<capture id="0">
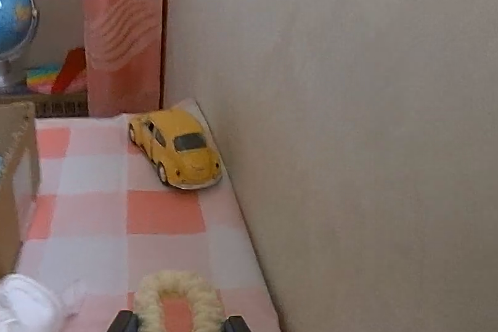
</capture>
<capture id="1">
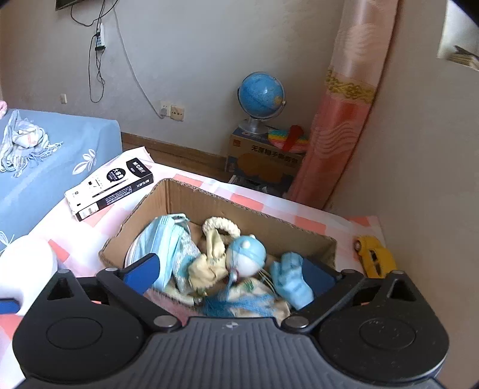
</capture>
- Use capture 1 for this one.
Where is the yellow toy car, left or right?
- right
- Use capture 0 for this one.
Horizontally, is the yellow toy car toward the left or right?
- left
